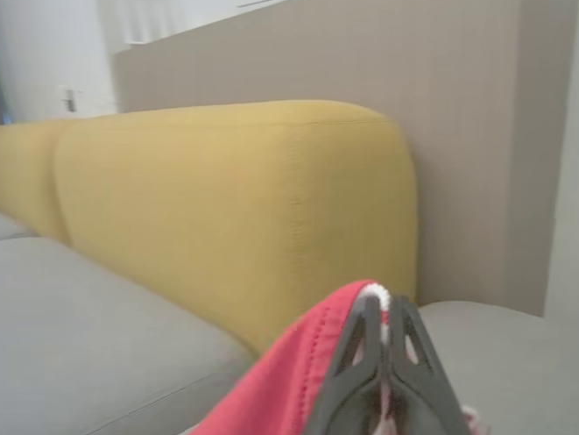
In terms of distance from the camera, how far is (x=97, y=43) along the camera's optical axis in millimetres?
1698

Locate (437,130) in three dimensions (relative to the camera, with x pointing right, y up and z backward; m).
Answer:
(0.249, 0.150, -0.712)

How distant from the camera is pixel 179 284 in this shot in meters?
0.829

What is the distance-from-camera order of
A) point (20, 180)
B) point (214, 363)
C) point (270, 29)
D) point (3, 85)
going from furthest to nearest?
point (3, 85) → point (20, 180) → point (270, 29) → point (214, 363)

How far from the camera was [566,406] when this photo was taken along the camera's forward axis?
380mm

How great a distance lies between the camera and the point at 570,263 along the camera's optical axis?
811 mm

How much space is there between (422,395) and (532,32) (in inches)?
28.41

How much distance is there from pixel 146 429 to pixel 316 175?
0.390 m

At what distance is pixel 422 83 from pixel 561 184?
0.369 m

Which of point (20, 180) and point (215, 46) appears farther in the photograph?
point (20, 180)

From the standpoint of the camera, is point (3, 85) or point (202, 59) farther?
point (3, 85)

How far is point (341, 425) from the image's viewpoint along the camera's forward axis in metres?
0.067

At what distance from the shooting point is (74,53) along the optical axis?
1.871 metres

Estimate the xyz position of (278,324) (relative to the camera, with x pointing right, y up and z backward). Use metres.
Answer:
(-0.017, -0.156, -0.632)

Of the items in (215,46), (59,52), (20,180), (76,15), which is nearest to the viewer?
(215,46)

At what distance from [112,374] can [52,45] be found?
1836mm

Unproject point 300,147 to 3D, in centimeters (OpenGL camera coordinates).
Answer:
(1.7, 9.6, -62.5)

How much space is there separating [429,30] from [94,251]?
936 millimetres

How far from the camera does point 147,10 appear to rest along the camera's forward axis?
1.821 m

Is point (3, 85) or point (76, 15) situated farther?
point (3, 85)

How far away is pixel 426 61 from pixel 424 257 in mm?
337

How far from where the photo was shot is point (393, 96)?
768 millimetres

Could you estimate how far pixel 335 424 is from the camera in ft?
0.220
